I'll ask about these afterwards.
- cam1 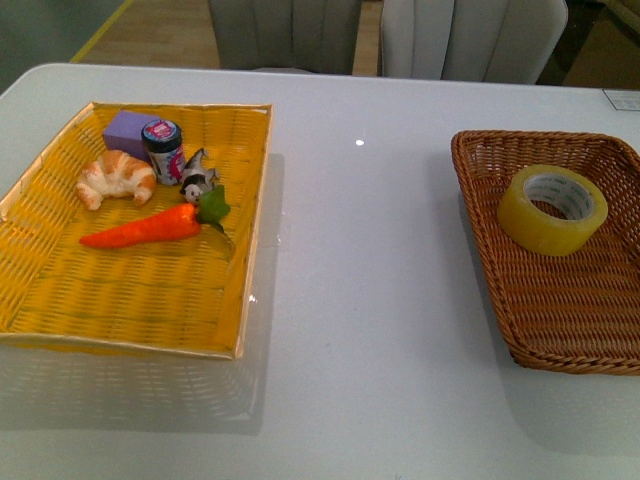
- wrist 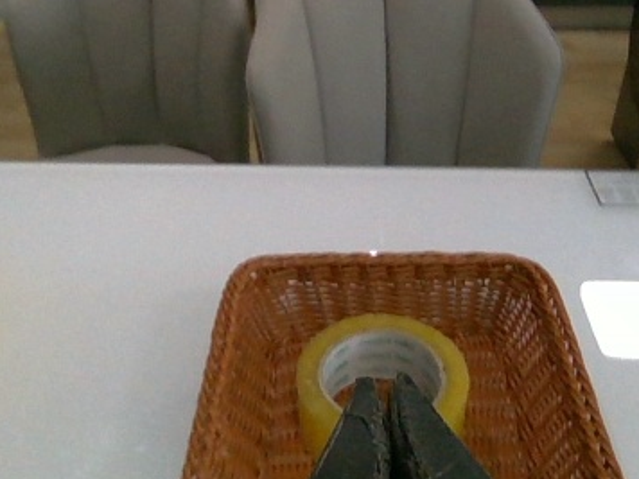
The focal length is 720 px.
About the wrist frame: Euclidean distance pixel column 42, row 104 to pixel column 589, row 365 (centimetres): 117.3
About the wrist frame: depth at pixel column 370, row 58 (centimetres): 111.4
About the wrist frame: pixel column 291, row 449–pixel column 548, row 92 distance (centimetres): 72.2
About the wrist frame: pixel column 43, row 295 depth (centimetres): 63.9
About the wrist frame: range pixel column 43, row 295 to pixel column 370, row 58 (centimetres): 66.5
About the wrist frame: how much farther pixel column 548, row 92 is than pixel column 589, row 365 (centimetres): 45.5
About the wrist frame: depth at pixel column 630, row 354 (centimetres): 56.5
